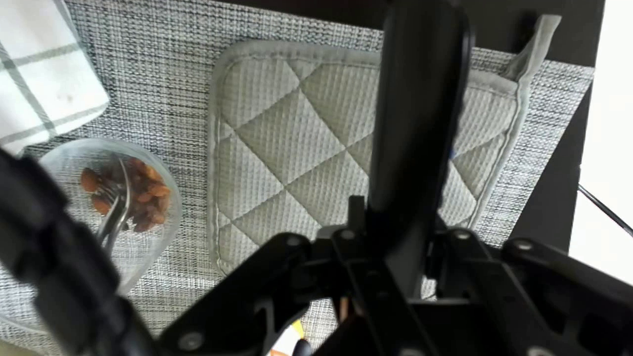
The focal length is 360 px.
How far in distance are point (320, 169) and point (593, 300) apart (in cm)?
17.5

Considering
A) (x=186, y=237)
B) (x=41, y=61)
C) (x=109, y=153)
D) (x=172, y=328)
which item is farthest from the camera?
(x=186, y=237)

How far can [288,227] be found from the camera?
276 millimetres

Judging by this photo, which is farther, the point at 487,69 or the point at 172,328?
the point at 487,69

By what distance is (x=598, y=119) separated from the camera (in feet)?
0.79

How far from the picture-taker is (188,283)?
1.030ft

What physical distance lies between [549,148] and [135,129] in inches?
11.16

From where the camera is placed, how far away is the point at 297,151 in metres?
0.24

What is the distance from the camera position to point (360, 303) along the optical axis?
0.281 ft

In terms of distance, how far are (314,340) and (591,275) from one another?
29.3 centimetres

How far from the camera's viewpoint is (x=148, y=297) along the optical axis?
322mm

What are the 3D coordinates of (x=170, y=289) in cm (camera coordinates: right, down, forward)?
(-12.9, 9.6, 31.7)

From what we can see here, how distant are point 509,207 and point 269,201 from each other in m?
0.18

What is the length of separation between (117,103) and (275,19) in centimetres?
11.6

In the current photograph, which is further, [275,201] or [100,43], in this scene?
[275,201]

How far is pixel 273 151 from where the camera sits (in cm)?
24.6

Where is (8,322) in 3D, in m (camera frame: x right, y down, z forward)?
(-0.274, 0.126, 0.321)

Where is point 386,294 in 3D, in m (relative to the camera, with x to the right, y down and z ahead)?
(0.017, 0.028, 0.089)

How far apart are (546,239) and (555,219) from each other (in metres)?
0.02

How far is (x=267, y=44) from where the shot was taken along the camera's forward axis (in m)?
0.21

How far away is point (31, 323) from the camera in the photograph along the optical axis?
326 mm

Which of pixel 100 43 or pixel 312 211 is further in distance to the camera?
pixel 312 211

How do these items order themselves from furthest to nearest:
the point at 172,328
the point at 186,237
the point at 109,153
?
the point at 186,237 > the point at 109,153 > the point at 172,328
